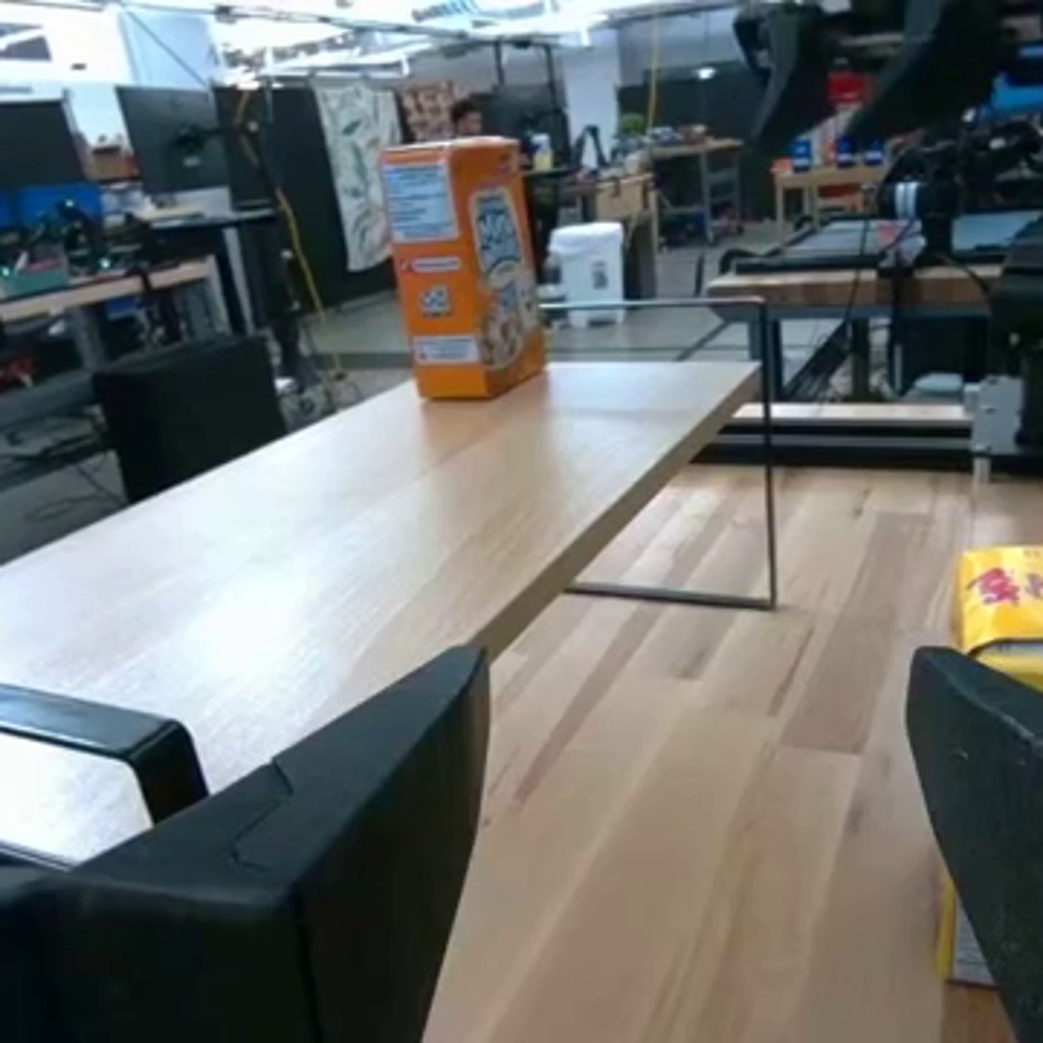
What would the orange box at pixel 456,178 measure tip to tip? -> About 4.7 inches.
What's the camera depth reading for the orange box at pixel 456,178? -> About 17.2 inches.
